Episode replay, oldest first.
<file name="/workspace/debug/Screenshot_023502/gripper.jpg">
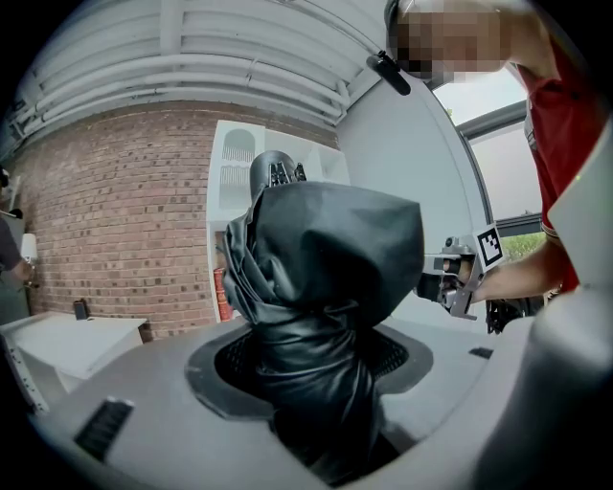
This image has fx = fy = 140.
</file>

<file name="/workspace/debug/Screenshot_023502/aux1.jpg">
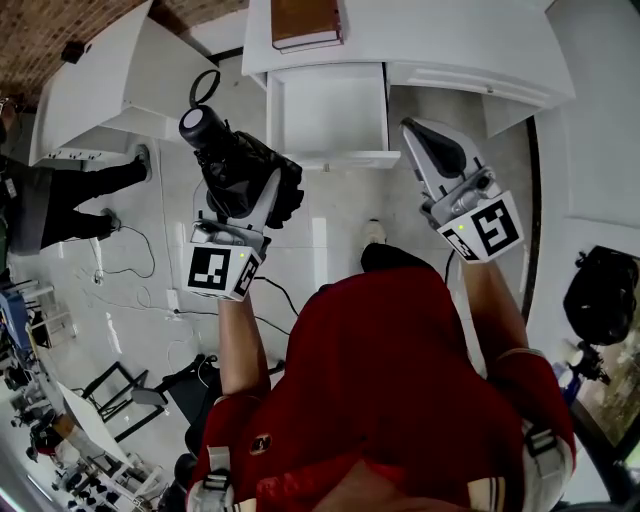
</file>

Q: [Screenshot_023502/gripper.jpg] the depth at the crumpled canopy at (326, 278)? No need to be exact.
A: 7 centimetres
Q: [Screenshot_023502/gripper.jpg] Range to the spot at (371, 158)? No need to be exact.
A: 129 centimetres
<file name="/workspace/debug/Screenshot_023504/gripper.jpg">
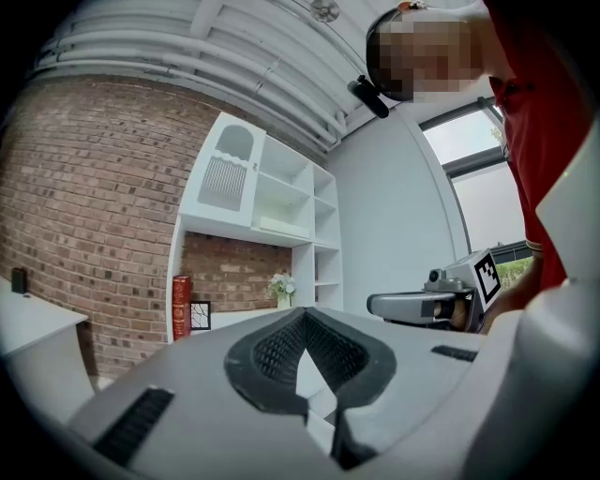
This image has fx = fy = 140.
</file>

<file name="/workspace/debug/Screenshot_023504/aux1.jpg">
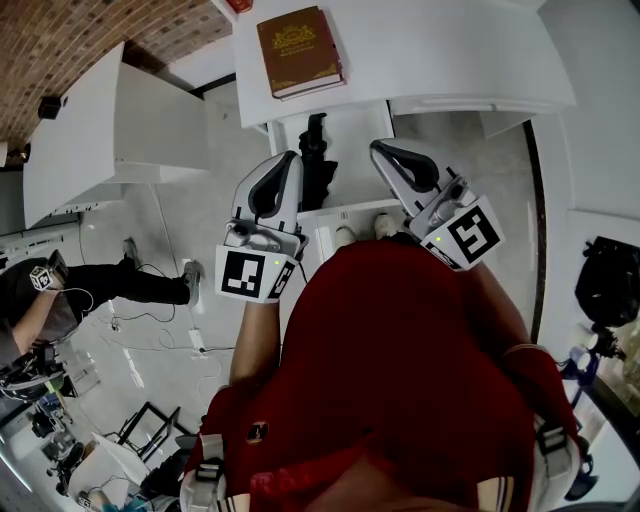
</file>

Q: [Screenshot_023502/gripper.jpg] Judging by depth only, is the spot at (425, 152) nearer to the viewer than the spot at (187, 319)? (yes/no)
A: No
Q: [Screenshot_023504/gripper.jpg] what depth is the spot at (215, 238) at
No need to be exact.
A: 78 centimetres
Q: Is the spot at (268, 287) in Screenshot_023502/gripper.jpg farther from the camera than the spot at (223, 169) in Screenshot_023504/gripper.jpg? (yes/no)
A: No
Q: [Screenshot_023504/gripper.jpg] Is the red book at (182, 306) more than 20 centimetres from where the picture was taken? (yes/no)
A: Yes
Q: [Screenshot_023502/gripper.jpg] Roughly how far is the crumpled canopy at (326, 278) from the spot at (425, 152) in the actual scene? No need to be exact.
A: 146 centimetres
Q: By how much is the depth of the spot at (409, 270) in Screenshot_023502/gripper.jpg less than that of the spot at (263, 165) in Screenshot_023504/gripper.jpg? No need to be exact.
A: 98 centimetres
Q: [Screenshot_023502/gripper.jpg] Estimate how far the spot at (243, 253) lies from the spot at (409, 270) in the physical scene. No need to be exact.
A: 9 centimetres
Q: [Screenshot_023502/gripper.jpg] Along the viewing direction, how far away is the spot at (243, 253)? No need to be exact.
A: 8 centimetres
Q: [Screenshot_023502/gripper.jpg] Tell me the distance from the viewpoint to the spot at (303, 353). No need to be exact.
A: 7 centimetres
